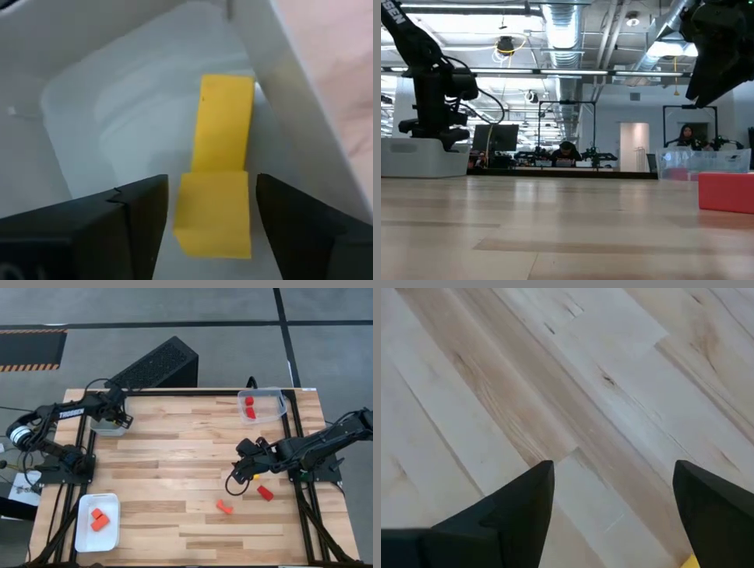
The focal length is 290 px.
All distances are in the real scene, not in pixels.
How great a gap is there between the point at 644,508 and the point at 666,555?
3.8cm

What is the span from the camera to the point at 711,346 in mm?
249

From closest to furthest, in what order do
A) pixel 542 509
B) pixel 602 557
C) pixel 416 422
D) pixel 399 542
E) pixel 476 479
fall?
pixel 399 542
pixel 542 509
pixel 602 557
pixel 476 479
pixel 416 422

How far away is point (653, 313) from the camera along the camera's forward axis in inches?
10.40

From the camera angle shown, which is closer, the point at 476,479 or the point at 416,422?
the point at 476,479

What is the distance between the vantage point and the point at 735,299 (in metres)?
0.256

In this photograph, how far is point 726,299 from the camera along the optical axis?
0.843 ft

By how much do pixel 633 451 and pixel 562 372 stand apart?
0.096m

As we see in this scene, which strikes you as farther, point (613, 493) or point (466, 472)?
point (466, 472)

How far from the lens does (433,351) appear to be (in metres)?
0.286

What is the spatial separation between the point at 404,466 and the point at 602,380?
0.191 metres

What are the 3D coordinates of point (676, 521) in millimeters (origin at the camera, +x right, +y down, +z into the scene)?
(86, 74, 220)

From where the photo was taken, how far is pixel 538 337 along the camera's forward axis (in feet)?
0.900

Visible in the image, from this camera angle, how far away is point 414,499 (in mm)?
254

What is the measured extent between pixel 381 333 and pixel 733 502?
0.344 metres

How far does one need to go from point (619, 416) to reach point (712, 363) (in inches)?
3.78

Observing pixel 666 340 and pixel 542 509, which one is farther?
pixel 666 340

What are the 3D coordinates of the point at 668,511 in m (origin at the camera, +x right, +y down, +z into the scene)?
(0.081, 0.066, 0.222)

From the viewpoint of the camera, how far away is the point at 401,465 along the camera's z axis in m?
0.263

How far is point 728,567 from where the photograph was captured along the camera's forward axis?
0.227 ft

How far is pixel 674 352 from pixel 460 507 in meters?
0.231

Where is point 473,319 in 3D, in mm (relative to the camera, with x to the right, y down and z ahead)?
(-93, -108, 289)

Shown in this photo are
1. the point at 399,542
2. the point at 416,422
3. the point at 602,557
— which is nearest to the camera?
the point at 399,542
